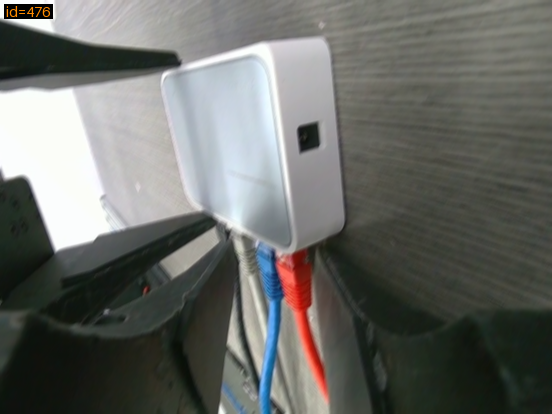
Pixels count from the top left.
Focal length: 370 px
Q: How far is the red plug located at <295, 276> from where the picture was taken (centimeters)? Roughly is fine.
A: about 15 cm
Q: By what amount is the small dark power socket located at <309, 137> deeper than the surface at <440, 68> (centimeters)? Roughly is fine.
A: about 3 cm
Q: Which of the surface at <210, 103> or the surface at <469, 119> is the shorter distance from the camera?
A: the surface at <469, 119>
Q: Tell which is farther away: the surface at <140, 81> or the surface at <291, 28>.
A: the surface at <140, 81>
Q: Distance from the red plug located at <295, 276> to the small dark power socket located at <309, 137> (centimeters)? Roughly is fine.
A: about 6 cm
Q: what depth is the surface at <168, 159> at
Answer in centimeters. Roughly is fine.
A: about 30 cm
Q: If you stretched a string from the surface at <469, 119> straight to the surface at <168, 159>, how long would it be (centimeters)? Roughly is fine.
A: about 25 cm
